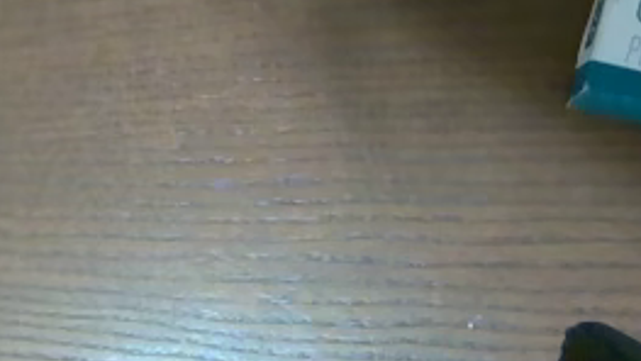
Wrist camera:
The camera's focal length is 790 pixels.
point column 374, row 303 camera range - 22.1 centimeters
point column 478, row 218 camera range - 21.9 centimeters
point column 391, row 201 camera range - 22.1 centimeters
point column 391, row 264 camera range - 22.1 centimeters
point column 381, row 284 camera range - 22.1 centimeters
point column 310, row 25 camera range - 22.4 centimeters
